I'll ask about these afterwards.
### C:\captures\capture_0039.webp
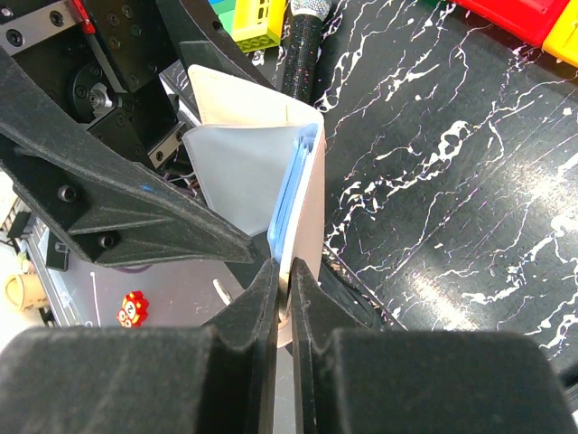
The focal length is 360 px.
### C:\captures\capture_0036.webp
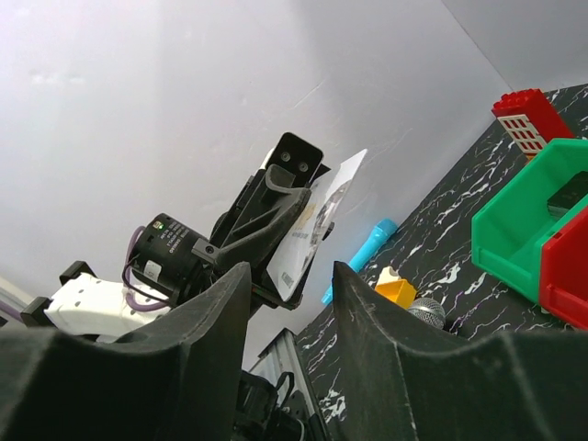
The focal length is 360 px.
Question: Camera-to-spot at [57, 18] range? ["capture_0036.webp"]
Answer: 65.9 cm

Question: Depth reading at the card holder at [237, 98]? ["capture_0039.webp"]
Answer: 17.9 cm

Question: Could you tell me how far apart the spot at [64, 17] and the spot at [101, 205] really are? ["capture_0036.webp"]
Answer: 35.3 cm

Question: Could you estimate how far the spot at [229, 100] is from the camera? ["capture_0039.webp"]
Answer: 18.3 cm

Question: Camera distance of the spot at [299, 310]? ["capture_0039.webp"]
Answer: 9.1 cm

